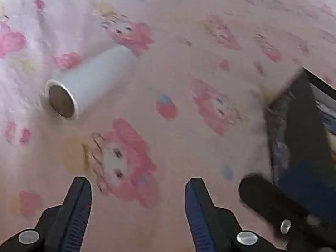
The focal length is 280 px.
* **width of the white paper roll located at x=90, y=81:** 42 millimeters
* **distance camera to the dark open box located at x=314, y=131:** 311 millimeters
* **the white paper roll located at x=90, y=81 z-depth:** 264 millimeters
